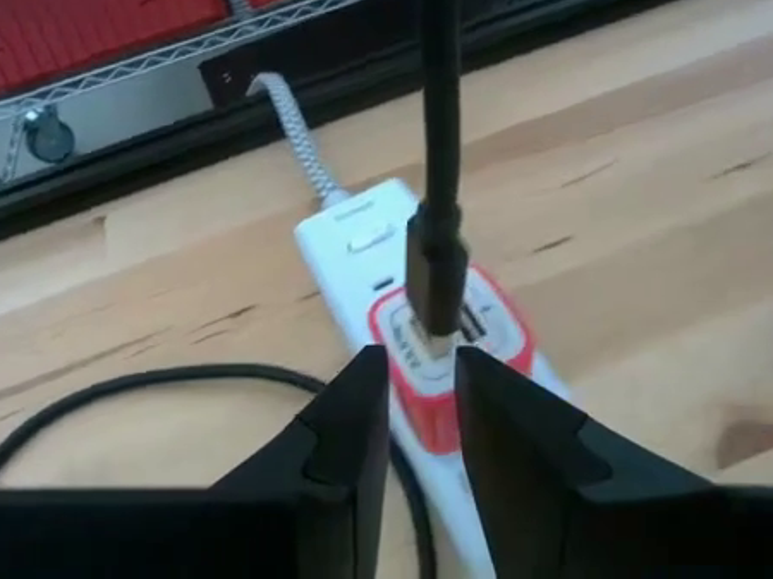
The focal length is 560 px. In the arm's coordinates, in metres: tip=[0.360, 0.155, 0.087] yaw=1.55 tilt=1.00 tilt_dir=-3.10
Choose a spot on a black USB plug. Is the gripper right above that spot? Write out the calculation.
Black USB plug: at (435, 270)
Spot straight below the gripper: (424, 400)
Offset right in the image ≈ 0.004 m
Offset up in the image ≈ 0.016 m
Image right, in the arm's axes = (cos(yaw), sin(yaw)) = (cos(1.55), sin(1.55)) = (0.021, 1.000)
Image up, in the arm's axes = (-sin(yaw), cos(yaw)) = (-1.000, 0.021)
Move = offset right · image right + offset up · image up = 0.004 · (0.021, 1.000) + 0.016 · (-1.000, 0.021) = (-0.016, 0.004) m
Target = tip + move = (0.360, 0.155) + (-0.016, 0.004) = (0.344, 0.159) m
Length of the move = √((-0.016)² + 0.004²) = 0.016 m
Lined up (within 0.02 m)? 0.016 < 0.02, so yes
